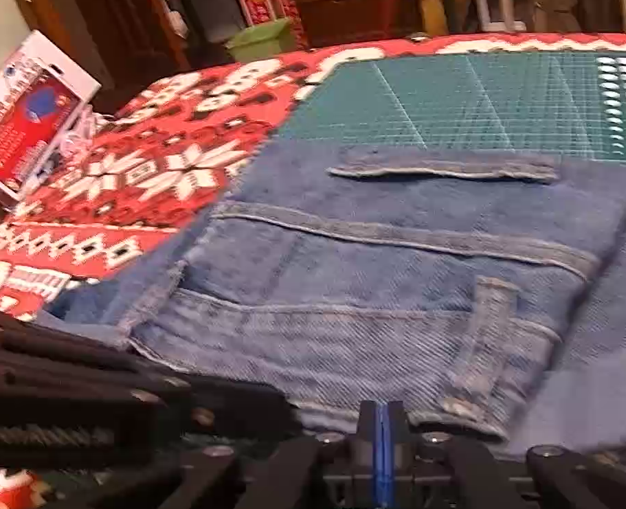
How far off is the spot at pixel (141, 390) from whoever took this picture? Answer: about 127 millimeters
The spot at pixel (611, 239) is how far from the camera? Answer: about 186 millimeters
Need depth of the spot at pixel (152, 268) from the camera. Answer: about 293 millimeters
